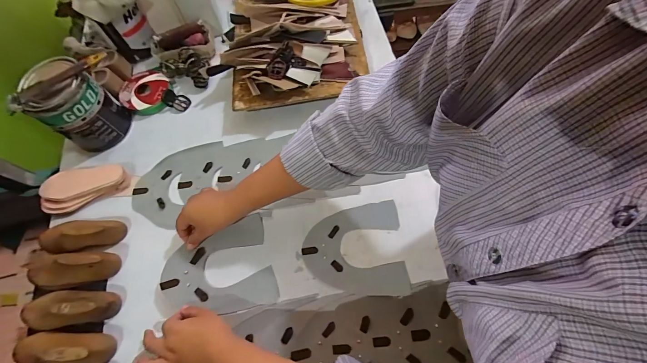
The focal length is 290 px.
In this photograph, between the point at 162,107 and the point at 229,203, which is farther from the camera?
the point at 162,107

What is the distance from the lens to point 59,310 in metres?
0.400

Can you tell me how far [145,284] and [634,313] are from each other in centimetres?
55.3

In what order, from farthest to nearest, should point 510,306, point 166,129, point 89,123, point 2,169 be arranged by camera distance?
point 2,169 → point 166,129 → point 89,123 → point 510,306

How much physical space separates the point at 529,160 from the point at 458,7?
13.9 centimetres

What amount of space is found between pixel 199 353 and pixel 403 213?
0.352 m

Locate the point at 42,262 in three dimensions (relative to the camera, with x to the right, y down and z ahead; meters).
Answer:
(-0.427, 0.124, 0.447)

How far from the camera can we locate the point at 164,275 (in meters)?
0.443

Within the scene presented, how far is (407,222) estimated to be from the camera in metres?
0.487

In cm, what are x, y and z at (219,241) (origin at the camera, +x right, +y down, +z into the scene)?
(-17.1, 9.8, 48.3)

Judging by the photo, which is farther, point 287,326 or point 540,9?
point 287,326

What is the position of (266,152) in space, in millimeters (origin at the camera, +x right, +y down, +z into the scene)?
(-106, -54, 546)

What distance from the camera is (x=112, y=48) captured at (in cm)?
62.0

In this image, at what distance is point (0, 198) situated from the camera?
2.181 ft

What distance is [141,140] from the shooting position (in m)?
0.562

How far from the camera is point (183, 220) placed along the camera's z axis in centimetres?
44.0

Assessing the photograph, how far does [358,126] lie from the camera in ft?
1.147

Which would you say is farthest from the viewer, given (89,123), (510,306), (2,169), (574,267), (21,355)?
(2,169)

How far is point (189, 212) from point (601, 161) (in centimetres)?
44.5

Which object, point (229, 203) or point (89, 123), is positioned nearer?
point (229, 203)

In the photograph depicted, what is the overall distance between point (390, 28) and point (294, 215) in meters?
0.894

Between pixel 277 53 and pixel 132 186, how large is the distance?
1.169 feet

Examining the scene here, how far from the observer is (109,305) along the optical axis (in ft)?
1.387
